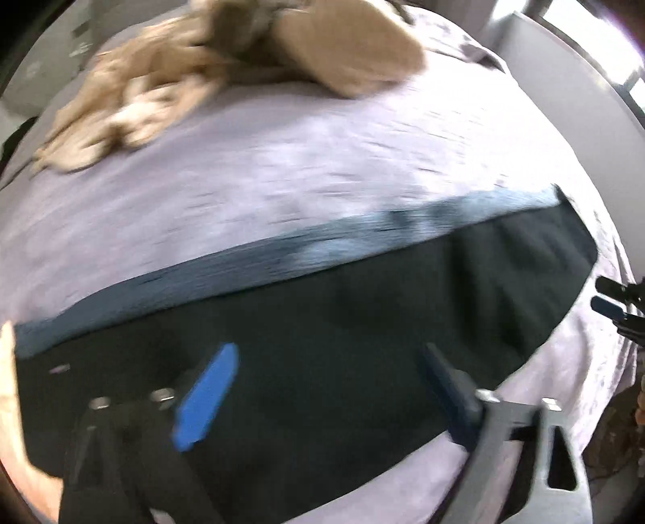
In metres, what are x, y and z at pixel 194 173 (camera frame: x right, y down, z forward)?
(-0.119, -0.093, 0.192)

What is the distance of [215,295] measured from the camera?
0.162 meters

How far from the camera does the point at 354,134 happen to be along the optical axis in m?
0.216

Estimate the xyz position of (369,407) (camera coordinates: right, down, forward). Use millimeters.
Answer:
(31, 90, 150)

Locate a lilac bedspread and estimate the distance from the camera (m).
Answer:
(262, 161), 0.198 m

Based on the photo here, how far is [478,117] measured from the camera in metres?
0.245

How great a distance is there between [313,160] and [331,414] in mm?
201

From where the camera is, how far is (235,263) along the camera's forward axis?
0.170 metres

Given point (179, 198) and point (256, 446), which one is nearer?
point (256, 446)

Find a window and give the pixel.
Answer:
(605,44)

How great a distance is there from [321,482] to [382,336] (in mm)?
117

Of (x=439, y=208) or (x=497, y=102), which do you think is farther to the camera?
(x=497, y=102)

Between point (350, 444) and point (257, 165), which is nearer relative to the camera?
point (350, 444)

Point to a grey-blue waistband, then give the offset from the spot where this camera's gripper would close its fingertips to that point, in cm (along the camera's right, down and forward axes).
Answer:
(331, 246), offset (0.5, -5.5, 4.9)

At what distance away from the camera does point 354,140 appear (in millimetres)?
212

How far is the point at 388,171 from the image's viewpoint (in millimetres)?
198

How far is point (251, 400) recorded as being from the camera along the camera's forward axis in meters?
0.144

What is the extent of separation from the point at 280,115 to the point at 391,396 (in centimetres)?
27.4

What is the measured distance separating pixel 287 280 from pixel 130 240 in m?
0.152

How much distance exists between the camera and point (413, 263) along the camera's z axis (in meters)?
0.183
